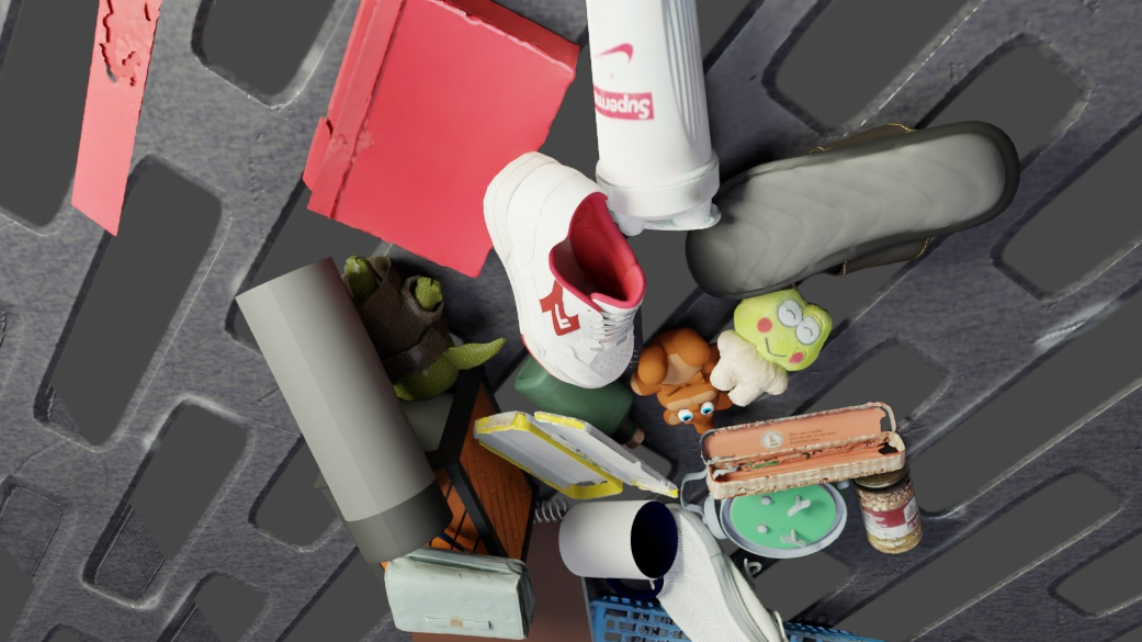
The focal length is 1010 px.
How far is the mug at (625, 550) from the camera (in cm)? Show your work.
Edges: (558, 548), (678, 548)
Actual size parallel to the image plane ≈ 12.4 cm
Size in pixels = 678 - 558 = 120 px
Depth = focal length × actual size / size in pixels = 1010 × 12.4 / 120 = 104.4 cm
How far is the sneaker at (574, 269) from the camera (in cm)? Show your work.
Edges: (529, 152), (605, 387)
Actual size parallel to the image plane ≈ 19.7 cm
Size in pixels = √((605 - 529)² + (387 - 152)²) = 247 px
Depth = focal length × actual size / size in pixels = 1010 × 19.7 / 247 = 80.6 cm
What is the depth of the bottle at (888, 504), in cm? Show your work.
Edges: (879, 473), (899, 554)
Actual size parallel to the image plane ≈ 8.3 cm
Size in pixels = √((899 - 879)² + (554 - 473)²) = 83 px
Depth = focal length × actual size / size in pixels = 1010 × 8.3 / 83 = 101.0 cm
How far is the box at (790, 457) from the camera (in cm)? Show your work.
Edges: (706, 466), (899, 434)
Actual size parallel to the image plane ≈ 18.4 cm
Size in pixels = √((899 - 706)² + (466 - 434)²) = 196 px
Depth = focal length × actual size / size in pixels = 1010 × 18.4 / 196 = 94.8 cm
